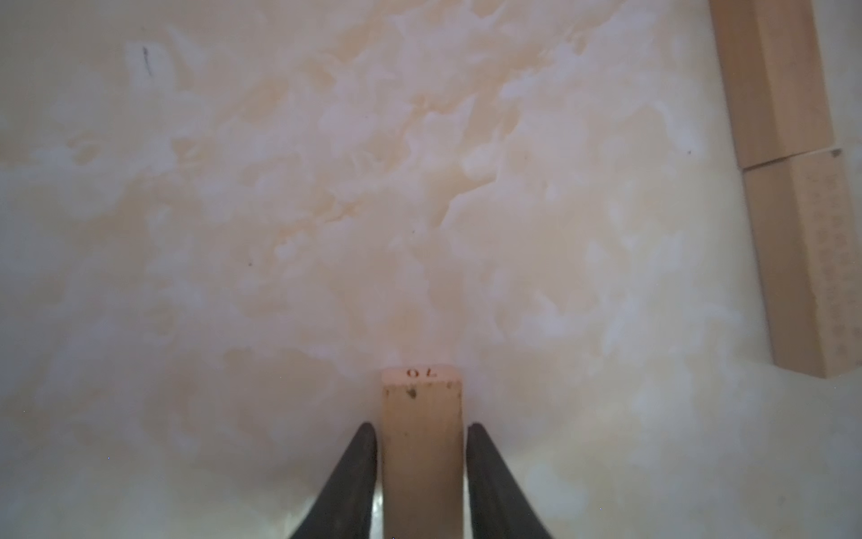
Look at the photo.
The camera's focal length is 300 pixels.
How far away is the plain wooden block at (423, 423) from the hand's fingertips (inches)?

0.5 inches

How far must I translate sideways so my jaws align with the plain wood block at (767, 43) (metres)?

right: 0.123 metres

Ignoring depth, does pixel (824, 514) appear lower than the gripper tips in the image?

yes

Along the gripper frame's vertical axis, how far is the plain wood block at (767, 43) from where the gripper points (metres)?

up: 0.106 metres

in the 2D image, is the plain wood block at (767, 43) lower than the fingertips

no

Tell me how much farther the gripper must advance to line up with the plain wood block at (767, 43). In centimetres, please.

6.7 centimetres

